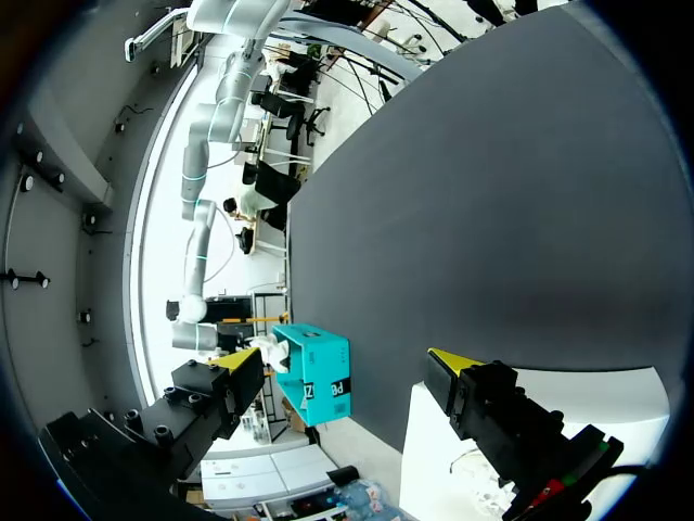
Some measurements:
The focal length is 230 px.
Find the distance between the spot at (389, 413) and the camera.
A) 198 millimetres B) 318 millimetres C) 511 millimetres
C
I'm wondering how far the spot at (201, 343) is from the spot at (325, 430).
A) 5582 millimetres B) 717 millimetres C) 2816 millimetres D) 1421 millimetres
C
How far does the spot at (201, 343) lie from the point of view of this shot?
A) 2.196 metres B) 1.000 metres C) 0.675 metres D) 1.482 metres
C
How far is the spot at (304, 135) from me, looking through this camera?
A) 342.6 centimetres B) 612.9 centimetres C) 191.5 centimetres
A
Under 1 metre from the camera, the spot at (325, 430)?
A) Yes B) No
B
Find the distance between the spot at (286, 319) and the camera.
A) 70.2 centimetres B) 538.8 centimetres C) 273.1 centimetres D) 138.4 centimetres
C
